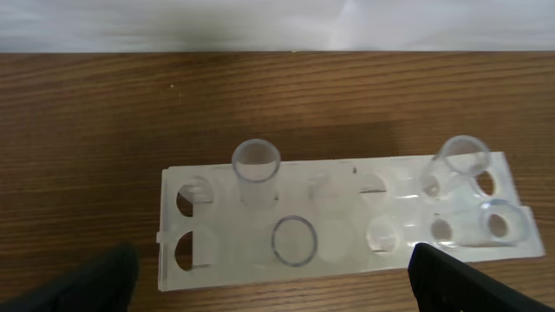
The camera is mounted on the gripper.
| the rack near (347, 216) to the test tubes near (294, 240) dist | 1.1 inches |
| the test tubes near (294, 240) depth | 5.2 inches |
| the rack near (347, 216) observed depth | 5.4 inches |
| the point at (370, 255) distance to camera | 5.3 inches |
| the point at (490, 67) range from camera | 11.5 inches |
